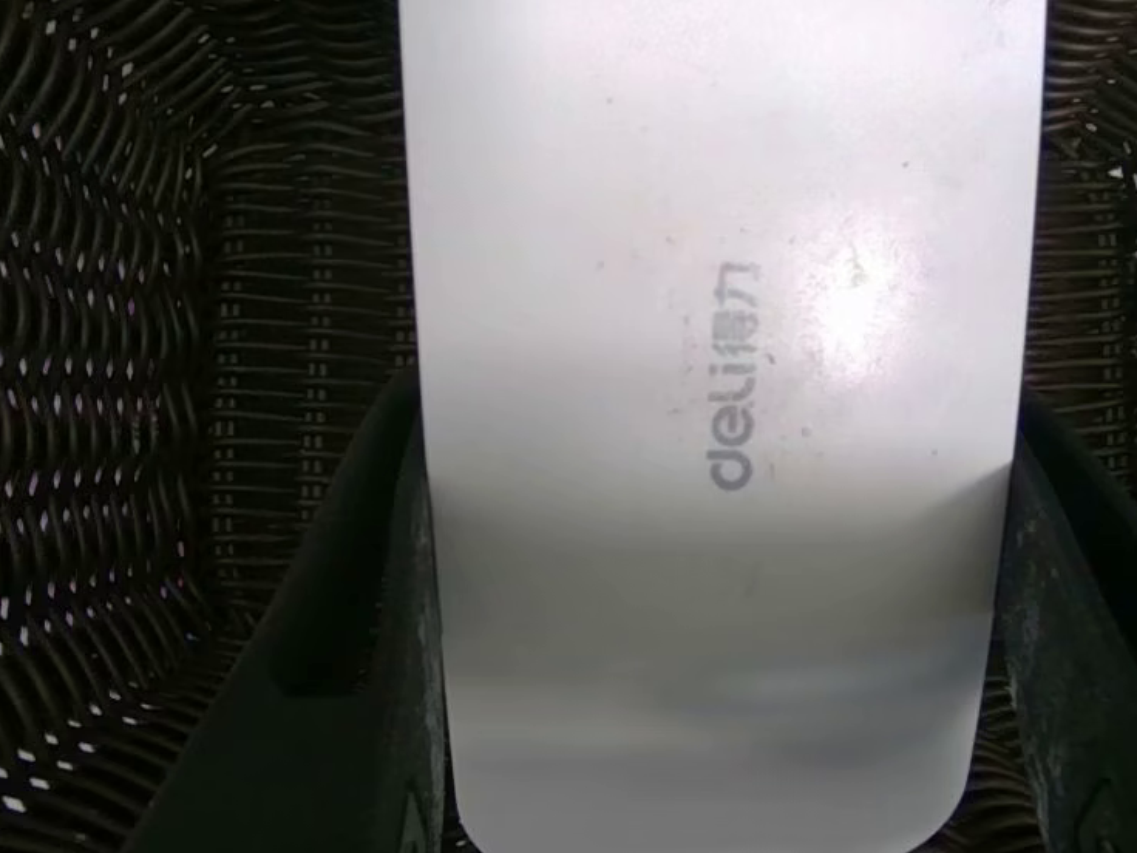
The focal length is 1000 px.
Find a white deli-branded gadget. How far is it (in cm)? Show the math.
Location: (722, 44)
Edge pixels: (422, 373), (1018, 373)
Span in pixels = 1018 - 422 = 596 px
Physical span ~ 6.5 cm
Depth = focal length * physical span / span in pixels = 1000 * 6.5 / 596 = 10.9 cm
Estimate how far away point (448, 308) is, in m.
0.106
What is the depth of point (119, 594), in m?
0.206
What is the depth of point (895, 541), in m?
0.112
